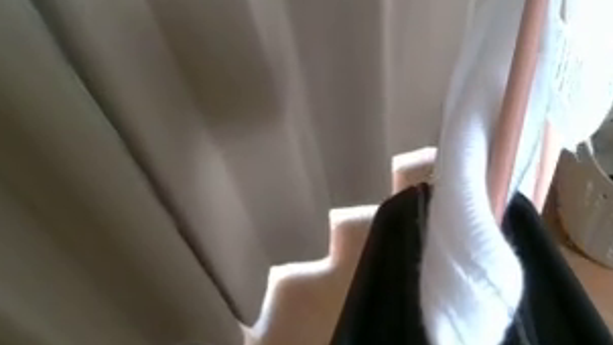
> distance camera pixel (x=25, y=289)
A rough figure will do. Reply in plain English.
I'd estimate 33 inches.
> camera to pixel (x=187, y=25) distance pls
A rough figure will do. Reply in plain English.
Roughly 30 inches.
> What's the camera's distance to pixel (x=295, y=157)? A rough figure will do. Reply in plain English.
About 42 inches from the camera.
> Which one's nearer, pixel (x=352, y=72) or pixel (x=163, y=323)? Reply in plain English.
Pixel (x=352, y=72) is closer.
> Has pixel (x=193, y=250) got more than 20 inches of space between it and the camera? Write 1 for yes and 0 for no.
1
